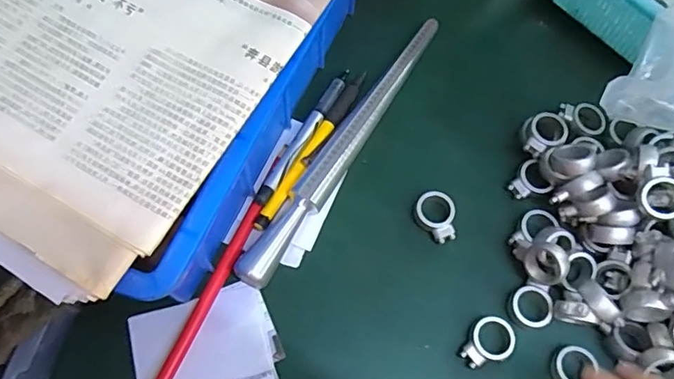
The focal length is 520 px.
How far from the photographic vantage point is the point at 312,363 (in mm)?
308

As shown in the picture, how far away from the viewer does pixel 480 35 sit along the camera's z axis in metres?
0.407

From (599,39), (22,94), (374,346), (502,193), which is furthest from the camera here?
(599,39)

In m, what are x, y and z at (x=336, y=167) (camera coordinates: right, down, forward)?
(0.000, -0.014, 0.338)

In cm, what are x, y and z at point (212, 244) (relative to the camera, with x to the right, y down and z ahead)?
(-7.6, 3.4, 31.8)

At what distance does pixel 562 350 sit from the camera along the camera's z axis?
1.014 feet

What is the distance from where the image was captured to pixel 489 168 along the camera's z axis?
364 mm

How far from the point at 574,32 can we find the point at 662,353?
24.3 centimetres

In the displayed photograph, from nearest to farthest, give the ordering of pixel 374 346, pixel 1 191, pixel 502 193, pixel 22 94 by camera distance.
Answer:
pixel 1 191 → pixel 22 94 → pixel 374 346 → pixel 502 193

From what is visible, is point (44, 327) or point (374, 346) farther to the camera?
point (374, 346)

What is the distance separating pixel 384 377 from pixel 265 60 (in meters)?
0.195

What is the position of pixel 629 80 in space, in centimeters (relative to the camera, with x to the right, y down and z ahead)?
(17.1, -6.4, 30.3)

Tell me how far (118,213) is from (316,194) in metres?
0.130

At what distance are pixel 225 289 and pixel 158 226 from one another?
3.80 inches

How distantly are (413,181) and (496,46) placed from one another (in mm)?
136

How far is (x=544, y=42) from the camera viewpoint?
402 millimetres

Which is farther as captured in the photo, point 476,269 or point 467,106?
point 467,106

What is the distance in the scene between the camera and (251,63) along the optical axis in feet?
0.842

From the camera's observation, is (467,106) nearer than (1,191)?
No

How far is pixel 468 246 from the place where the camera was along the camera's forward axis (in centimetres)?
33.6

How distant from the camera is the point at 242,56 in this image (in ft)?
0.846

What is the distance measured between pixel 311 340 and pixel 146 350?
0.097 m

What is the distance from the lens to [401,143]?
0.367 meters
